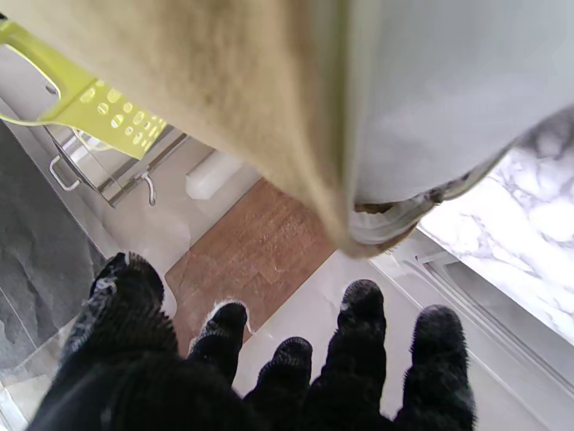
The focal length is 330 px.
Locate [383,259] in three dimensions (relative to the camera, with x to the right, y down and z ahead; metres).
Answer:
(0.131, 0.061, 0.463)

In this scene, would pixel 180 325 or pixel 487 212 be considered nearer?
pixel 487 212

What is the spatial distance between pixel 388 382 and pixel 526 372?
6.39 inches

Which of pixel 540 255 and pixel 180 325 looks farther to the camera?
pixel 180 325

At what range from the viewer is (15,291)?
0.498m

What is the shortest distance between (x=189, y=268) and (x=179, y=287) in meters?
0.033

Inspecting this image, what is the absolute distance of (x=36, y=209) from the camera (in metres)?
0.549

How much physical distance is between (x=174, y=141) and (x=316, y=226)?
28.7 centimetres

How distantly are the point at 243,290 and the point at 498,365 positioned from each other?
0.338 metres

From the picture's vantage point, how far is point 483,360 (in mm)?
425

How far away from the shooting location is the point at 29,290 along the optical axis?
49.5cm

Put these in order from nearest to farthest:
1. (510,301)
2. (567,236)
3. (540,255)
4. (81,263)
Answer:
(567,236)
(540,255)
(510,301)
(81,263)

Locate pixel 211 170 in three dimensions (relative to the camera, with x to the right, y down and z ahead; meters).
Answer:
(-0.125, -0.073, 0.528)

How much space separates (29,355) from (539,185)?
25.54 inches

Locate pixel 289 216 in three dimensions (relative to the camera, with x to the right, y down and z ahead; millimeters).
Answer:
(2, 2, 494)

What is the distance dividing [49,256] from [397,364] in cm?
56.5

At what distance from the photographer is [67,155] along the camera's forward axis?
57.6 centimetres

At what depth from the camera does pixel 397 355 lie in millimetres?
432

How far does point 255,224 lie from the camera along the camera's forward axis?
49.7cm

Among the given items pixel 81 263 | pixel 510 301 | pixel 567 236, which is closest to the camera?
pixel 567 236

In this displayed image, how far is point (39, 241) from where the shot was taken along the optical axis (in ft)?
1.724

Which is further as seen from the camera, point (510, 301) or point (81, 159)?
point (81, 159)

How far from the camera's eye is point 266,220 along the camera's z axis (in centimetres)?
49.6
